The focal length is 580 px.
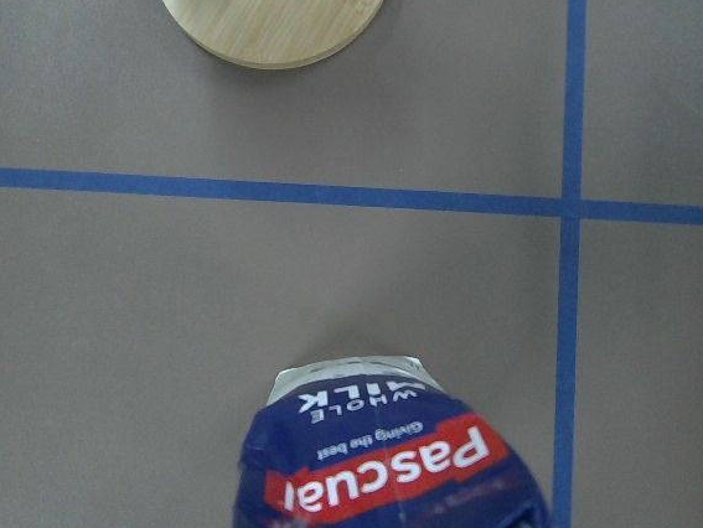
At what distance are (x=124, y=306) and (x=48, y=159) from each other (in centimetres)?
8.7

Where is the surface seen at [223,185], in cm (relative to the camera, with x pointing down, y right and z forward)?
(-4.1, -6.7, 29.9)

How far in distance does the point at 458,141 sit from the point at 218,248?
0.137 m

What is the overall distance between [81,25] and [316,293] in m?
0.189

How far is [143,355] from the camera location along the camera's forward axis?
29.2 cm

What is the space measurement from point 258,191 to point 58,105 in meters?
0.114

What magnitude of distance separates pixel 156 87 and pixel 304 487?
0.238 metres

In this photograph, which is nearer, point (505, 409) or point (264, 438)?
point (264, 438)

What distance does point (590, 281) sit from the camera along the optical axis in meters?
0.304

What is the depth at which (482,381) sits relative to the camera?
0.299 meters

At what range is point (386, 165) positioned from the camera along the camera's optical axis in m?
0.303

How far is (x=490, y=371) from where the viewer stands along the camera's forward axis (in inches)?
11.78

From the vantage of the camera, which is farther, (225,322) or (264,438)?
(225,322)

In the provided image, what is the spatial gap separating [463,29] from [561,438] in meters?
0.220

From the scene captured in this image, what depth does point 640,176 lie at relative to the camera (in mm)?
308

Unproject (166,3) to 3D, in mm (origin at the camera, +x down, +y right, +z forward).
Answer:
(-133, -94, 291)

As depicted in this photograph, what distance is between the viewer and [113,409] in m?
0.290

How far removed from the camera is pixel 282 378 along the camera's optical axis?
28.4cm

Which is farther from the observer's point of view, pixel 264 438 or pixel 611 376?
pixel 611 376

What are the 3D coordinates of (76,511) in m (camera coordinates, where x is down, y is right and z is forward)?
(0.125, -0.139, 0.286)

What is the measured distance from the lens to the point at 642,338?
0.995 feet
